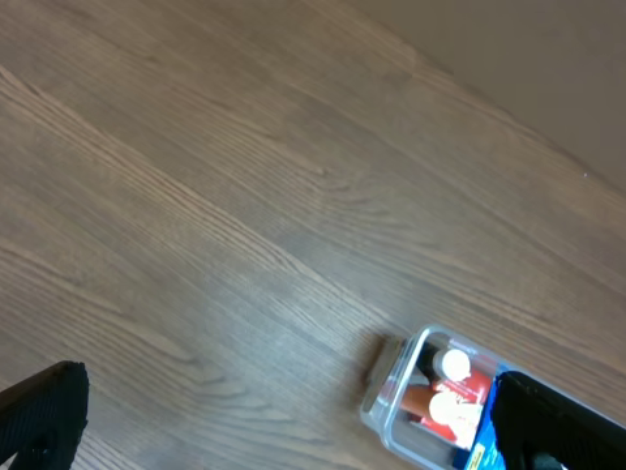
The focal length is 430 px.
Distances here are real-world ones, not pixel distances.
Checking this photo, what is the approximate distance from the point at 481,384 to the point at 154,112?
52.0 cm

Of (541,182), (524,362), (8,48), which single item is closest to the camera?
(8,48)

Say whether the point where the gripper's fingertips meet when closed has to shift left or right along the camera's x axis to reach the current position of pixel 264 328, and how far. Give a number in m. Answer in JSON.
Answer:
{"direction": "left", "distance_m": 0.052}

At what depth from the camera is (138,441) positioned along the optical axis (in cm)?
43.7

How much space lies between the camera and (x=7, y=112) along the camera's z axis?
476 millimetres

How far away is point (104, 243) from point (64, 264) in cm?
4.8

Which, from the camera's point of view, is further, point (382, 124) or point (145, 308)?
point (382, 124)

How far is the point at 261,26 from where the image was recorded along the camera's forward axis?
1.930 feet

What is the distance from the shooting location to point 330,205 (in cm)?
55.3

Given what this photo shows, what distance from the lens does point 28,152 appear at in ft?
1.550

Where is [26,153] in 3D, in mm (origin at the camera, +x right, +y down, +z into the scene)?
(-334, -95, 472)

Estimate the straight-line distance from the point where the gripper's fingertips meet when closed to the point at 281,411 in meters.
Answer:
0.422

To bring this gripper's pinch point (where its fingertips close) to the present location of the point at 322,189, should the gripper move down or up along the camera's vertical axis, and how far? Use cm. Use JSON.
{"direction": "up", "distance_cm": 9.3}

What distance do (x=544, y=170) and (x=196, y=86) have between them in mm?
520

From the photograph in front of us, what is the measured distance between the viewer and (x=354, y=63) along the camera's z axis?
2.006 feet

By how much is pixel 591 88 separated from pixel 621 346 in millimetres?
360

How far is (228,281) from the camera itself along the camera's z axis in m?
0.499

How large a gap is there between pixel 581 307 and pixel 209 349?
0.516 meters

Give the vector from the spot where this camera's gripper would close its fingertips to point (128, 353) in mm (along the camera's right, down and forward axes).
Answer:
(-197, 96, 358)

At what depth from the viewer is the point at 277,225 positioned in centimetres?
52.9

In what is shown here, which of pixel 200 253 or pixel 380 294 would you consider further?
pixel 380 294

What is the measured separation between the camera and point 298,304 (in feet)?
1.685

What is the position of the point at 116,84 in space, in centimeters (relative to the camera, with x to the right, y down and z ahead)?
(-24.7, -19.0, 51.8)

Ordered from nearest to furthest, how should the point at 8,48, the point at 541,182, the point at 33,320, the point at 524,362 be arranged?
the point at 33,320 → the point at 8,48 → the point at 524,362 → the point at 541,182

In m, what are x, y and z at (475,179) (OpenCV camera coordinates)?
(0.231, -0.079, 0.619)

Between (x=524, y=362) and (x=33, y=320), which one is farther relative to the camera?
(x=524, y=362)

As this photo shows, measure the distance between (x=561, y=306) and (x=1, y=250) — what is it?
0.713m
